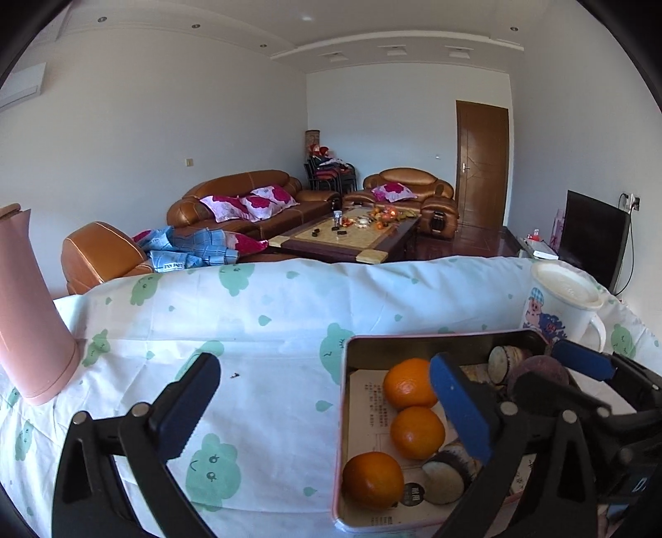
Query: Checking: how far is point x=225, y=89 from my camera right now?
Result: 233 cm
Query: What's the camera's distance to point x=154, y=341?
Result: 25 cm
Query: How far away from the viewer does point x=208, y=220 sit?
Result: 214 cm
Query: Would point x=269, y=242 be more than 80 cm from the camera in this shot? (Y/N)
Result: Y
